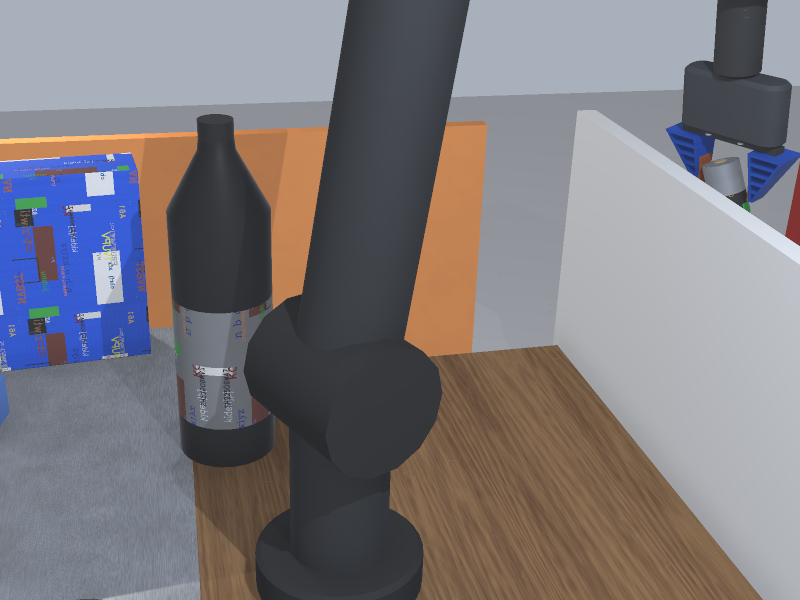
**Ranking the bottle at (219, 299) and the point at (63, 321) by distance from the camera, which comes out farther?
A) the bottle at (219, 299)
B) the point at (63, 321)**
B)

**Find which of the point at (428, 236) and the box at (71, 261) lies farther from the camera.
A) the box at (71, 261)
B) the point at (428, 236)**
B)

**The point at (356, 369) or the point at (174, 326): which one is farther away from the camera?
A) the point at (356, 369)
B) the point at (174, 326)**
B)

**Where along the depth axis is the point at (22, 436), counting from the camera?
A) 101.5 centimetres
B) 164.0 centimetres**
A)

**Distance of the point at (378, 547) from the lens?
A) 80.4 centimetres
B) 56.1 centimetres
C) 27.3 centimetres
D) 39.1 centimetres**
A)

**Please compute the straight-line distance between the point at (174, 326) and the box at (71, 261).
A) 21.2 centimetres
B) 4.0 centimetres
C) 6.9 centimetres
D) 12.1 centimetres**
A)

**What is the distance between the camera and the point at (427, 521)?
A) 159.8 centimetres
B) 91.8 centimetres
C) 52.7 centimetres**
B)

